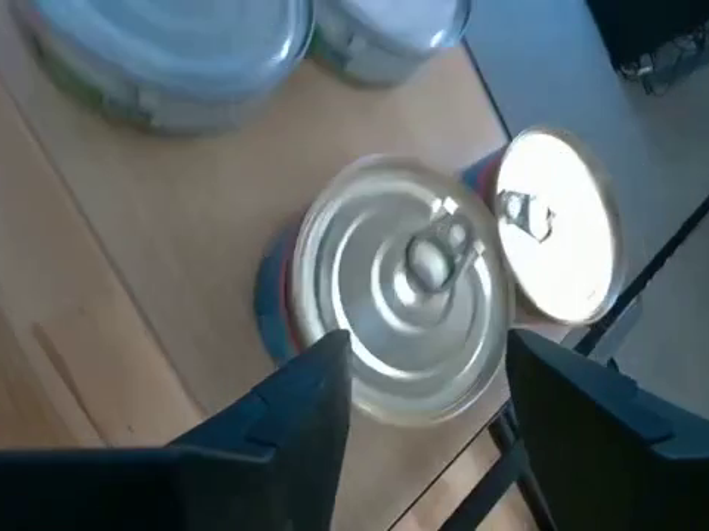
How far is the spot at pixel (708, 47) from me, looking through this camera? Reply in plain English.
The spot at pixel (708, 47) sits about 232.1 centimetres away.
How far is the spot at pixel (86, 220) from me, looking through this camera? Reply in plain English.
The spot at pixel (86, 220) sits about 15.6 centimetres away.
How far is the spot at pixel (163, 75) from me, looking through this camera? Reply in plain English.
The spot at pixel (163, 75) sits about 13.9 centimetres away.
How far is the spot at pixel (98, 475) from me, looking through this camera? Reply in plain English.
The spot at pixel (98, 475) sits about 3.7 centimetres away.
